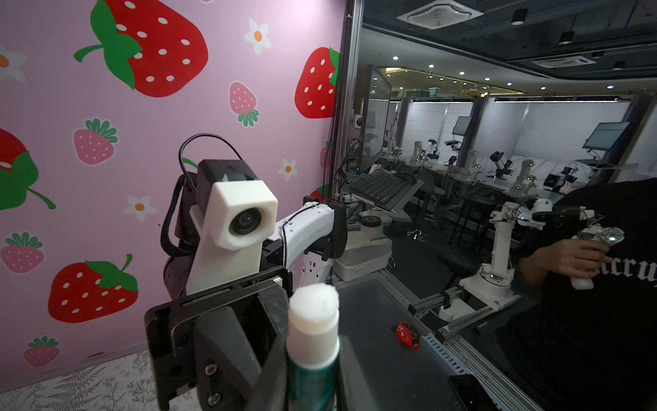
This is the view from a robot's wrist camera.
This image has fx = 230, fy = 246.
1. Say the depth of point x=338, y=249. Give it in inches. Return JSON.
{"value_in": 20}
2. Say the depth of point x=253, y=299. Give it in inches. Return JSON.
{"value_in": 6}
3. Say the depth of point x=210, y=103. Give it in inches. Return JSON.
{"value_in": 21}
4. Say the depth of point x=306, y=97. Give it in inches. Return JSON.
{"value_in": 24}
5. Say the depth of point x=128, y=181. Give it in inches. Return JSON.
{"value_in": 20}
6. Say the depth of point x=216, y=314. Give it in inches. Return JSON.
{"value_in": 6}
